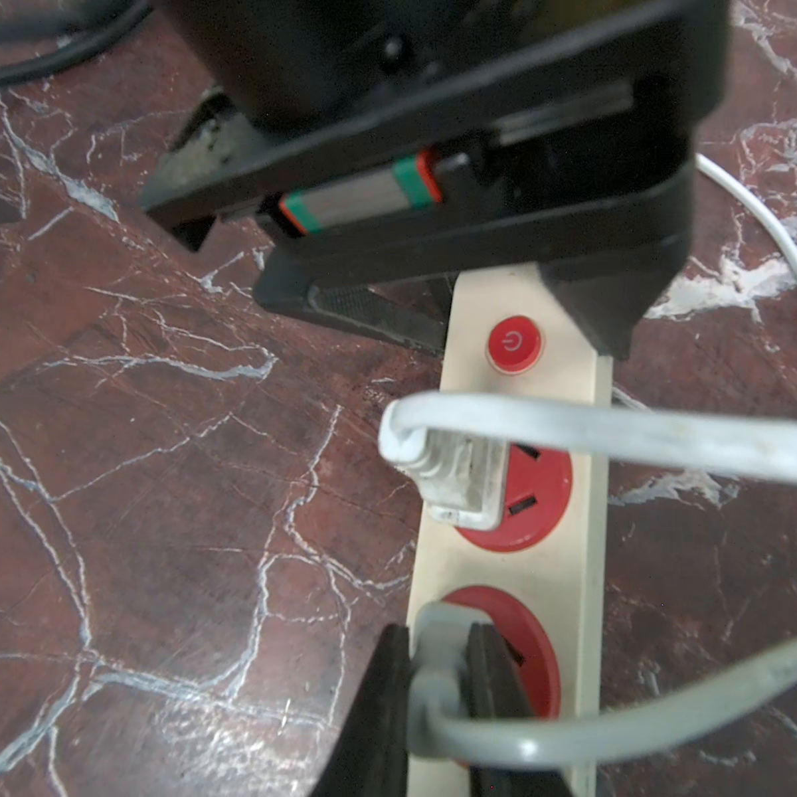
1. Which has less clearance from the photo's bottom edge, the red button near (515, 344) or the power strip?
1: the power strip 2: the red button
1
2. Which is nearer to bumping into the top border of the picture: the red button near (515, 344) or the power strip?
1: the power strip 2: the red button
2
